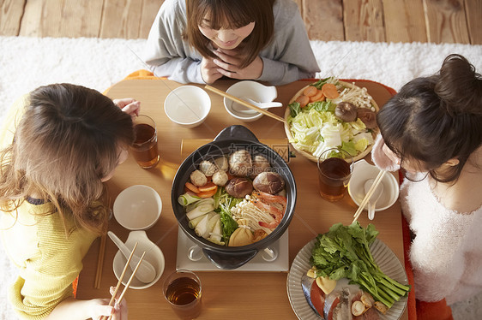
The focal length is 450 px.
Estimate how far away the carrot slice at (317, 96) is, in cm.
175.0
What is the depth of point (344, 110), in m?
1.693
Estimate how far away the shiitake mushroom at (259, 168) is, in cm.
147.7
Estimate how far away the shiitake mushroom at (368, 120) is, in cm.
169.9
